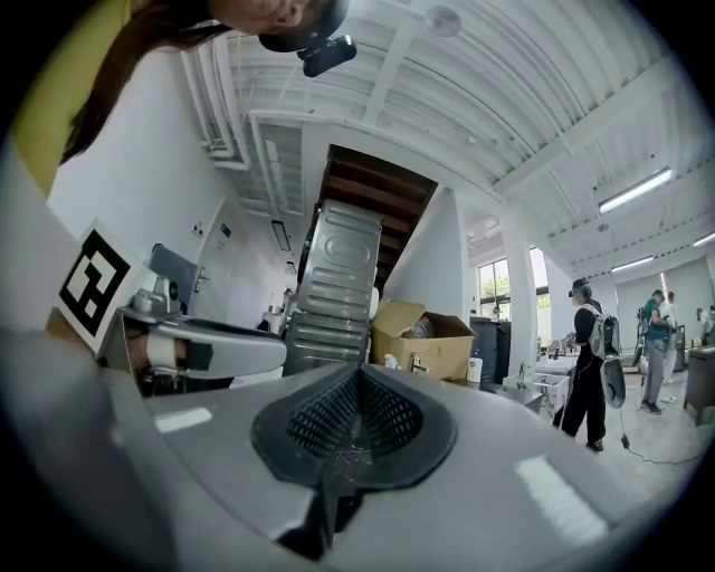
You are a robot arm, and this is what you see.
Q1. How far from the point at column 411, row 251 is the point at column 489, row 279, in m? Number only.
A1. 3.59

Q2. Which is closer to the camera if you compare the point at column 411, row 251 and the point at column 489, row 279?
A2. point at column 411, row 251

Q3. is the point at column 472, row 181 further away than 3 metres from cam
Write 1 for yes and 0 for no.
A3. 0

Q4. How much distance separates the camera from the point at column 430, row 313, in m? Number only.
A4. 1.13

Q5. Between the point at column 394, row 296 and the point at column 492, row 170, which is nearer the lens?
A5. point at column 492, row 170

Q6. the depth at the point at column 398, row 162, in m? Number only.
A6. 1.42

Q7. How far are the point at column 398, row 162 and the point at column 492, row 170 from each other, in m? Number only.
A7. 1.13

